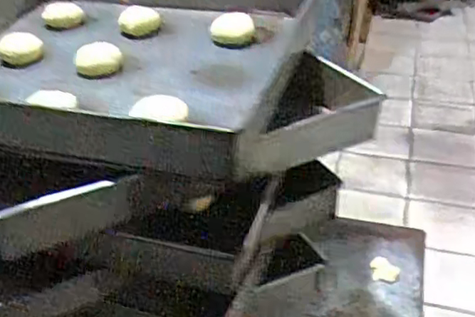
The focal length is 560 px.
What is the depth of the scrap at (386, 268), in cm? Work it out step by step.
Edge pixels: (370, 270), (400, 270)
True size ≈ 4.9 cm
Apparent size = 400 − 370 = 30 px
Depth = focal length × true size ÷ apparent size = 560 × 4.9 ÷ 30 = 91.5 cm
